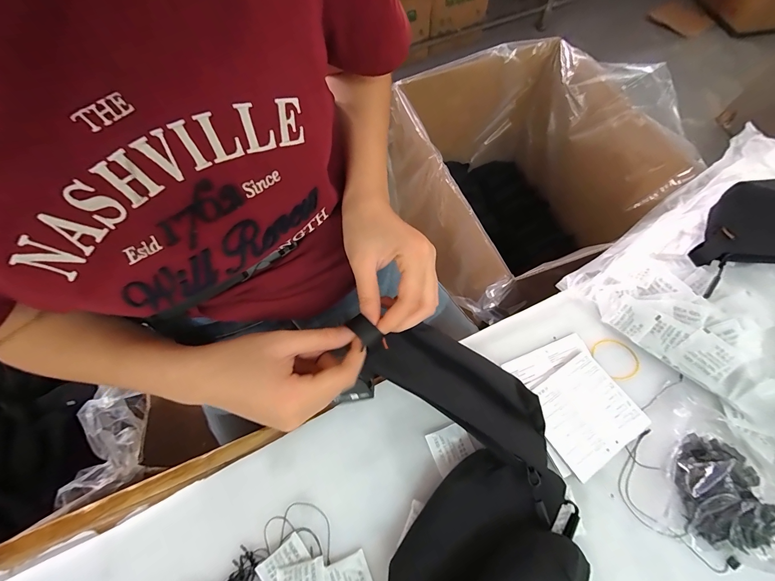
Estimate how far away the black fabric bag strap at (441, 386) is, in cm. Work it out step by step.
Edge pixels: (347, 323), (546, 446)
Actual span ≈ 21.2 cm
Apparent span = √((546 - 347)² + (446 - 323)²) = 234 px
Focal length ≈ 330 px
Distance from the camera = focal length × actual span / apparent span = 330 × 21.2 / 234 = 29.9 cm
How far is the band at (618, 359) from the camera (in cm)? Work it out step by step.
Edge pixels: (600, 340), (633, 376)
Actual span ≈ 5.6 cm
Apparent span = √((633 - 600)² + (376 - 340)²) = 49 px
Distance from the camera = focal length × actual span / apparent span = 330 × 5.6 / 49 = 37.7 cm
